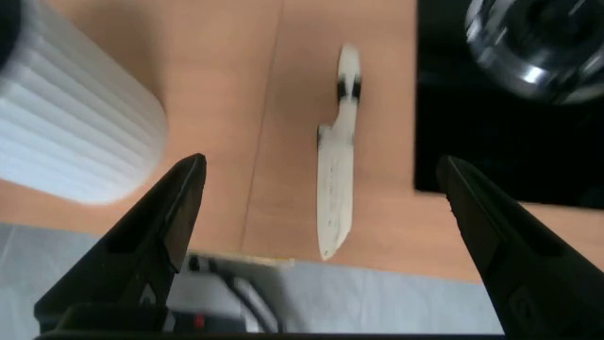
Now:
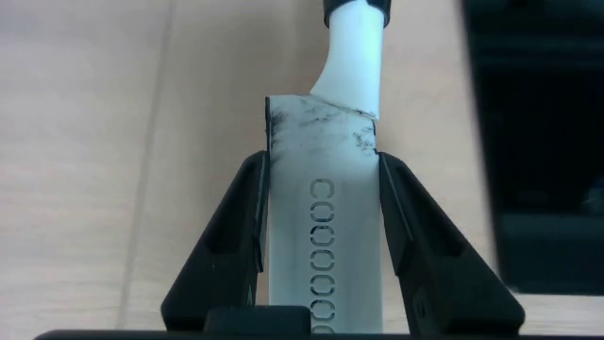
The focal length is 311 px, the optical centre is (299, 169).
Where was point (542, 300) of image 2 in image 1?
[437, 198]
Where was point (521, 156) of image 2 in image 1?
[440, 132]
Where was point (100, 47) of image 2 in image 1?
[233, 64]
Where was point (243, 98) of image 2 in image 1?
[303, 94]
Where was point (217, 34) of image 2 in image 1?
[291, 60]
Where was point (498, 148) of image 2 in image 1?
[429, 127]
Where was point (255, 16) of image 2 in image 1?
[311, 51]
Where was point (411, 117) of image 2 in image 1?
[386, 109]
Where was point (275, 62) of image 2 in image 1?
[319, 77]
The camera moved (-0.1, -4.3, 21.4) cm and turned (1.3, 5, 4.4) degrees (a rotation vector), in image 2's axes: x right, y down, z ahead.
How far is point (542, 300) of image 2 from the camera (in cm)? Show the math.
Same point in image 1: (437, 198)
Lens distortion: small
Corrected for the turn = (437, 198) rotated by (-1.3, -5, -4.4) degrees = (408, 195)
Disparity in x = 408 - 542 = -134 px
Pixels from centre = 408 - 299 = 109 px
Depth = (focal length * move right - pixels from centre * move ahead) / disparity = (311 * (-0.1) - 109 * 21.4) / (-134) = (-31.1 - 2332.6) / (-134) = -2363.7 / (-134) = 17.6 cm
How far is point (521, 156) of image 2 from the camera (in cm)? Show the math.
Same point in image 1: (440, 132)
Lens distortion: small
Corrected for the turn = (440, 132) rotated by (-1.3, -5, -4.4) degrees = (405, 131)
Disparity in x = 405 - 521 = -116 px
Pixels from centre = 405 - 299 = 106 px
Depth = (focal length * move right - pixels from centre * move ahead) / disparity = (311 * (-0.1) - 106 * 21.4) / (-116) = (-31.1 - 2268.4) / (-116) = -2299.5 / (-116) = 19.8 cm
